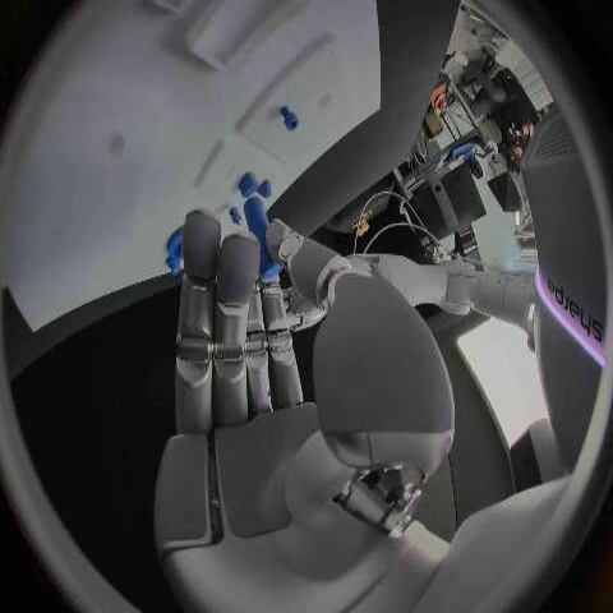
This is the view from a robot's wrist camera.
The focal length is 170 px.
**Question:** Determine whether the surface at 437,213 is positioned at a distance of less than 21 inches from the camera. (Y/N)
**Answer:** N

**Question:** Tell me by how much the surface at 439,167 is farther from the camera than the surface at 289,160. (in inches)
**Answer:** roughly 20.6 inches

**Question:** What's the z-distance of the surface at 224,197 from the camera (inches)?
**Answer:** roughly 7.6 inches

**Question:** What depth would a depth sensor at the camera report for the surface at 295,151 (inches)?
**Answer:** roughly 7.6 inches

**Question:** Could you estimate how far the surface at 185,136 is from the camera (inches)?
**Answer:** roughly 3.6 inches

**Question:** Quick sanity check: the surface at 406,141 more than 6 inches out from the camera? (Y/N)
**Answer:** Y

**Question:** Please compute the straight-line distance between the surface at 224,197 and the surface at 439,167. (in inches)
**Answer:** roughly 48.6 inches

